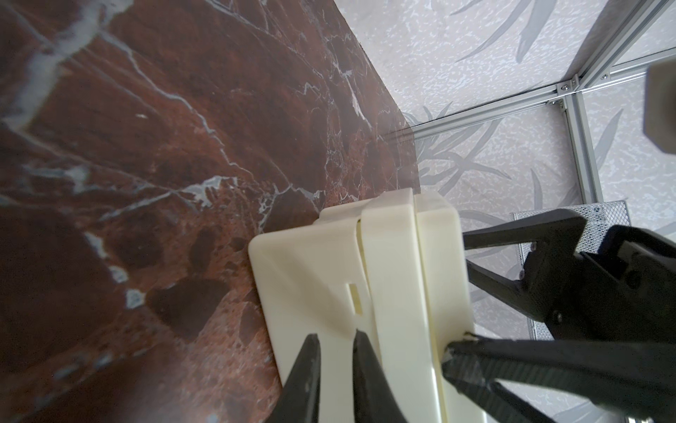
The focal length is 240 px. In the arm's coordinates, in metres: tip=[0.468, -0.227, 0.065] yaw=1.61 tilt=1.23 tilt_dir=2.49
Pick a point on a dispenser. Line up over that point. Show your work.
Dispenser: pixel (321, 286)
Going straight down, the gripper lands at: (247, 336)
Gap right in the picture ≈ 0.001 m
Gap up in the picture ≈ 0.022 m
Picture right, in the arm's axes = (cos(yaw), sin(yaw)) = (cos(1.61), sin(1.61)) = (-0.039, 0.999)
Picture up, in the arm's axes = (-sin(yaw), cos(yaw)) = (-0.999, -0.039)
Move = gap right × picture right + gap up × picture up = 0.001 × (-0.039, 0.999) + 0.022 × (-0.999, -0.039) = (-0.022, 0.000) m
Target = tip + move = (0.468, -0.227) + (-0.022, 0.000) = (0.446, -0.227) m
Length of the move = √((-0.022)² + 0.000²) = 0.022 m
Lined up already (within 0.02 m)? 0.022 ≥ 0.02, so no
